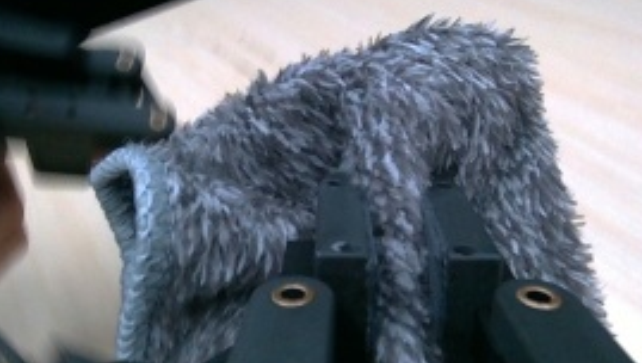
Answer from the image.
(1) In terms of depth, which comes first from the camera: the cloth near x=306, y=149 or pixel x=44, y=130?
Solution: The cloth near x=306, y=149
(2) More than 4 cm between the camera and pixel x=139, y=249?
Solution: Yes
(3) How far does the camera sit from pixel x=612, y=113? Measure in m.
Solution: 0.320 m
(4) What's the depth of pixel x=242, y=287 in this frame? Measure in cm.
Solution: 9.1 cm
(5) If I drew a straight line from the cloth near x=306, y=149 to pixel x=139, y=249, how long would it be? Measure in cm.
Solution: 3.6 cm
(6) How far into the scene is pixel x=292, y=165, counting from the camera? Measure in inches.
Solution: 4.0 in
